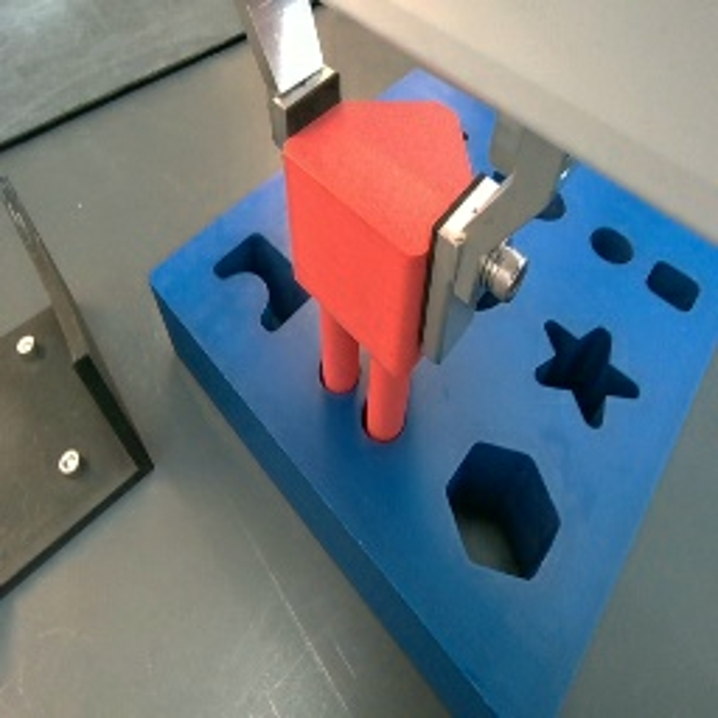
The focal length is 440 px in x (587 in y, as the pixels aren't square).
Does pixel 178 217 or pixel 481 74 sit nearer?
pixel 481 74

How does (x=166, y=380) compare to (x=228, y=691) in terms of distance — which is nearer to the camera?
(x=228, y=691)

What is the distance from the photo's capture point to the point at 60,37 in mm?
377

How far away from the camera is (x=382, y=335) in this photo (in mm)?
133

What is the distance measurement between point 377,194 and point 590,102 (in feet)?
0.203

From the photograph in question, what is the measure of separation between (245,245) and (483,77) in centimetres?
18.7

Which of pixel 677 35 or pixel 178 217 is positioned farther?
pixel 178 217

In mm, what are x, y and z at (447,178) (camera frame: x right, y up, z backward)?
(27, 38, -123)

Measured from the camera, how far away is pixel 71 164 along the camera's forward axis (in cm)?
35.2

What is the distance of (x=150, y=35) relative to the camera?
0.407 metres

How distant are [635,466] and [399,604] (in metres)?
0.104

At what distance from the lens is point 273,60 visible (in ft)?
0.408

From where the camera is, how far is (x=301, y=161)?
0.127m

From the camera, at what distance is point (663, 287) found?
0.236 m

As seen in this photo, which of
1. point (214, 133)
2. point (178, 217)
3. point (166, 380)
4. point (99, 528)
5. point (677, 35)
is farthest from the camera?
point (214, 133)

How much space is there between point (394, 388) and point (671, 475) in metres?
0.171

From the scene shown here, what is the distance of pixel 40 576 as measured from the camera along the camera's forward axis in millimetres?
203

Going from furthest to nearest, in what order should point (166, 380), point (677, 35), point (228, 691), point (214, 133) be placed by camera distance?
point (214, 133) → point (166, 380) → point (228, 691) → point (677, 35)

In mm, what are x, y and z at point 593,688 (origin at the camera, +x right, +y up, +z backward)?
(102, -104, -183)

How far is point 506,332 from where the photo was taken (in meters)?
0.208

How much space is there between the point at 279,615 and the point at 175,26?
0.416 m

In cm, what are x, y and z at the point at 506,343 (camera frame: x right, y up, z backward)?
(7.3, 0.5, -20.4)

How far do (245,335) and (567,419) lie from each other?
147mm
